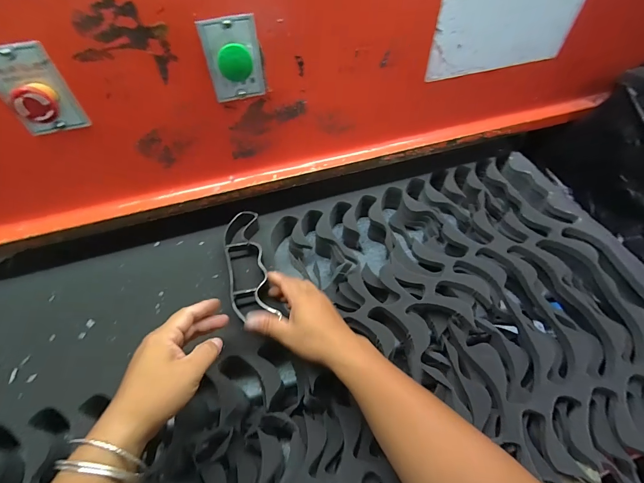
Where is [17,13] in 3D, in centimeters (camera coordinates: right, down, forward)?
(-28.2, -21.1, 29.4)

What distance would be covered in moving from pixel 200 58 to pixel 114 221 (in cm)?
26.6

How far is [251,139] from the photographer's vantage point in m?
0.467

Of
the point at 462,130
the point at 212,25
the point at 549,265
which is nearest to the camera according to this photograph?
the point at 212,25

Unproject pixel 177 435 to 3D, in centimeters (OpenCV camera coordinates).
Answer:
(-16.6, 22.3, 36.6)

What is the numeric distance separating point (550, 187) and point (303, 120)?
1.532 ft

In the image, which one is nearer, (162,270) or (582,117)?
(162,270)

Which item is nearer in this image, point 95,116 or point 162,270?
point 95,116

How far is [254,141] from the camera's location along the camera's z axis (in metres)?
0.472

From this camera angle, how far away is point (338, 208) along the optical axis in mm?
607

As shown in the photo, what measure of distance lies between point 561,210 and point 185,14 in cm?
63.6

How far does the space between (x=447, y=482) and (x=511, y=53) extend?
0.585 m

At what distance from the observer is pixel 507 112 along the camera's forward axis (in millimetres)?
573

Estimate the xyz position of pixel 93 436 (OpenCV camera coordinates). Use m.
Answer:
(-0.181, 0.154, 0.252)

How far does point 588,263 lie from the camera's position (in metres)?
0.489

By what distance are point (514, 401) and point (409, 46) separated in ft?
1.589

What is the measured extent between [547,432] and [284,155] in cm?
50.5

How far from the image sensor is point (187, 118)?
419 mm

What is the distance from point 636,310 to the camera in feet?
1.495

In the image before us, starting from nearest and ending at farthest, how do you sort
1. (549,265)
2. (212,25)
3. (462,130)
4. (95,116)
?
1. (212,25)
2. (95,116)
3. (549,265)
4. (462,130)

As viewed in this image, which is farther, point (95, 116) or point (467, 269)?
point (467, 269)

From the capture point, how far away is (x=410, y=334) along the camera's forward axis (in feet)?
1.398

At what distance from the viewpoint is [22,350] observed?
1.369 feet
